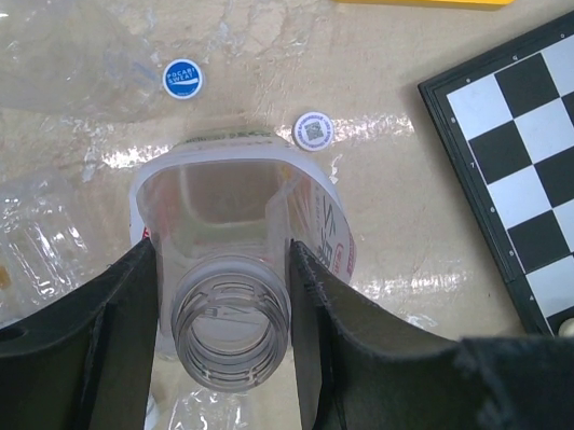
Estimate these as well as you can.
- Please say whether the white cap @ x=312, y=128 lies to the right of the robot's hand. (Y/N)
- Y.
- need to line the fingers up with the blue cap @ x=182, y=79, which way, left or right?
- For the blue cap @ x=182, y=79, it's left.
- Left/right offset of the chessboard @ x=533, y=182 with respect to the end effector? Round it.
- 21 cm right or so.
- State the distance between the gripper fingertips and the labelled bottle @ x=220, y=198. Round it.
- My estimate: 2 cm.
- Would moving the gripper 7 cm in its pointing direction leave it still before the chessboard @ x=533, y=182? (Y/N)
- Y.
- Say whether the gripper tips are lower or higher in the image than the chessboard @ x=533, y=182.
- The gripper tips are lower in the image.
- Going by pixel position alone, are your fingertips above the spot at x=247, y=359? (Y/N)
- Y.
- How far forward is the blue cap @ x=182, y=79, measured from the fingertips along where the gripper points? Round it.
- Roughly 17 cm ahead of the tips.
